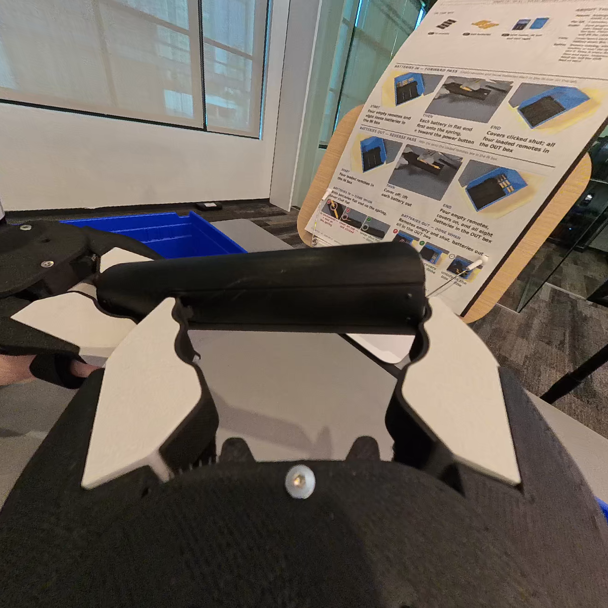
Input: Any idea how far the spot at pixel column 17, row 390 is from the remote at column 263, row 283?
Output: The distance is about 0.368 m.
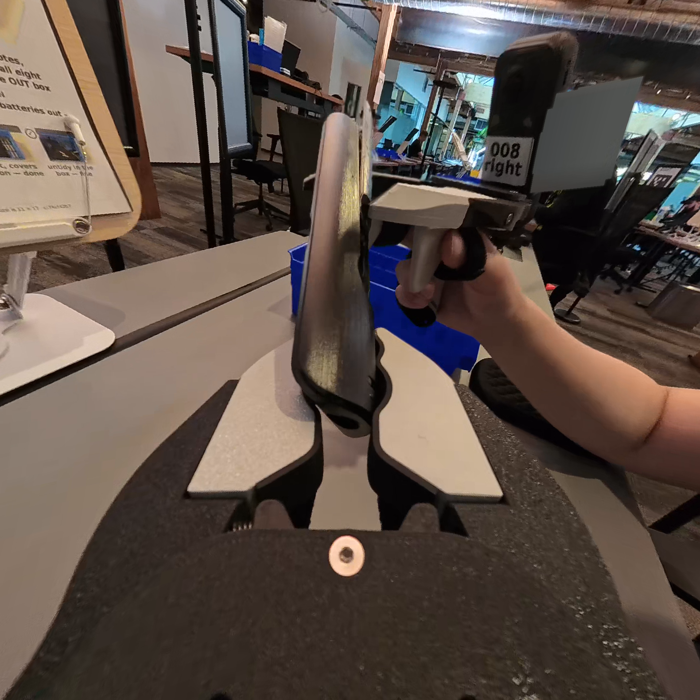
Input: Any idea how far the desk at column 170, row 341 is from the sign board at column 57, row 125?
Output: The distance is about 0.215 m.
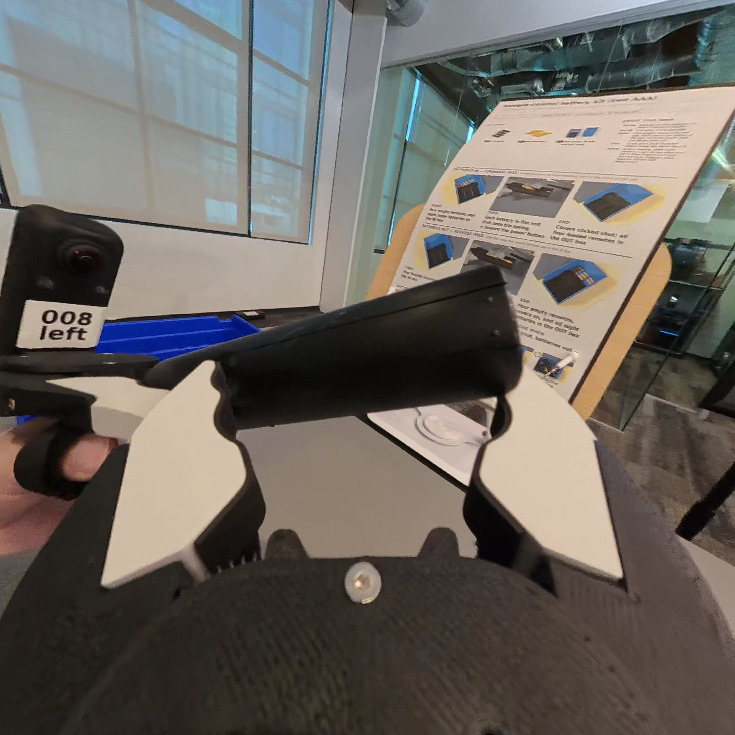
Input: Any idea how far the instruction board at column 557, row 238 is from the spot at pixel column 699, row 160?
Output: The distance is about 0.140 m.
